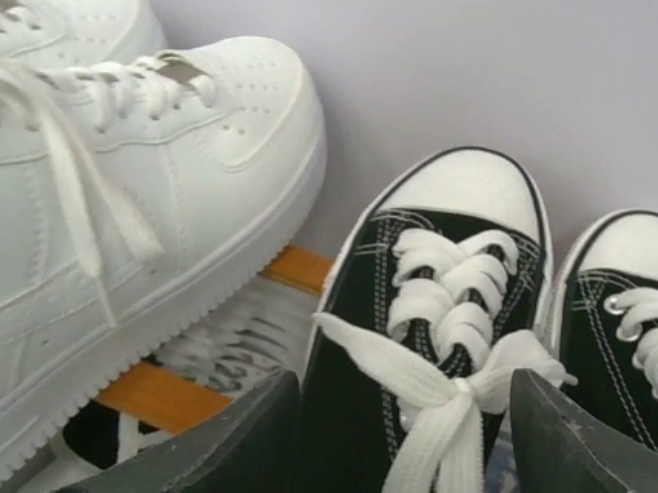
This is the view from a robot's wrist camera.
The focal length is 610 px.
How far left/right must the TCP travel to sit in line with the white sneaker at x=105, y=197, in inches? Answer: left: 4 in
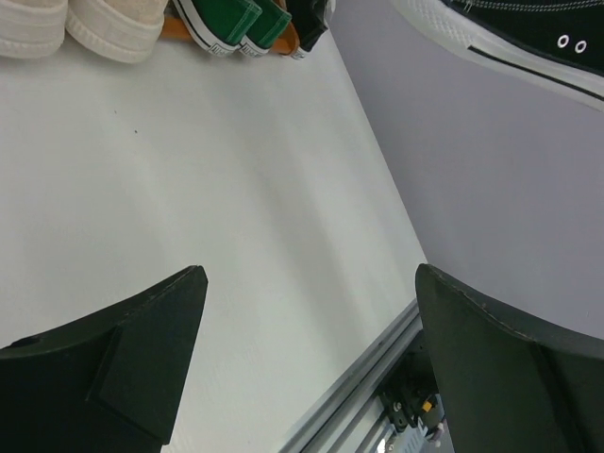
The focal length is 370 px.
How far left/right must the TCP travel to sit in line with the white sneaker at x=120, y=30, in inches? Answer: left: 6 in
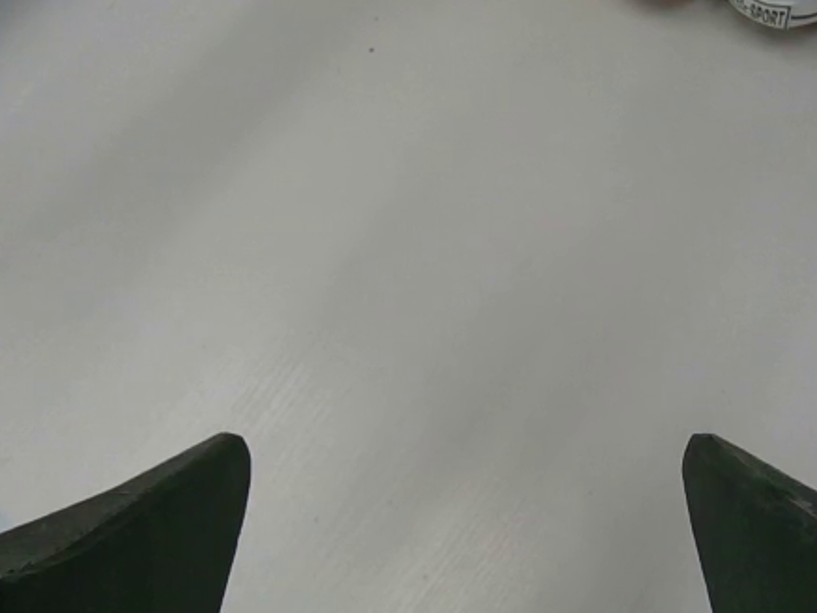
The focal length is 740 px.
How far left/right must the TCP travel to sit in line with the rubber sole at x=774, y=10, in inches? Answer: right: 6 in
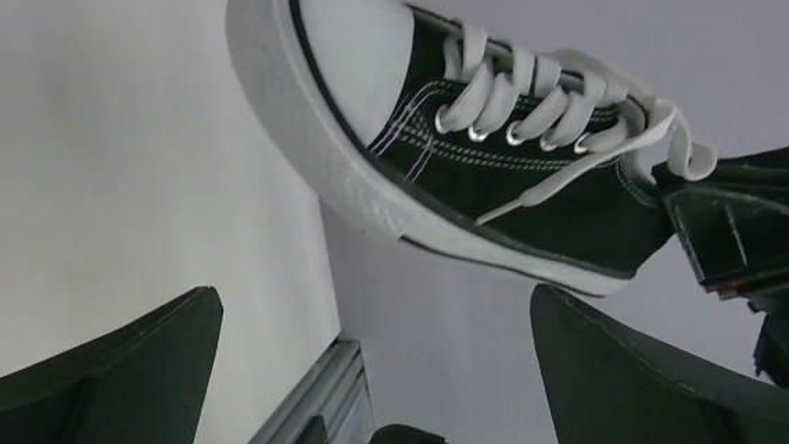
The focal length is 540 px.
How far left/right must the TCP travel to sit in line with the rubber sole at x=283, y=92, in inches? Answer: left: 1 in
